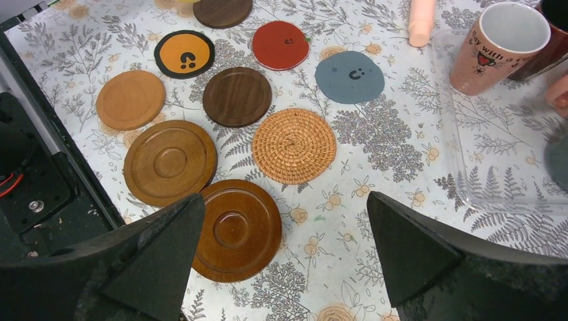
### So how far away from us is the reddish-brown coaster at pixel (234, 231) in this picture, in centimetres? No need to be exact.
31 centimetres

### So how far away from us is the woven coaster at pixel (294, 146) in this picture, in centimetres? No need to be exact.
34 centimetres

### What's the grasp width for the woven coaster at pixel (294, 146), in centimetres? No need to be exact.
10 centimetres

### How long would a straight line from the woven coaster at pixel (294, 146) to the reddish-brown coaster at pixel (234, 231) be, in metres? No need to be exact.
0.12 metres

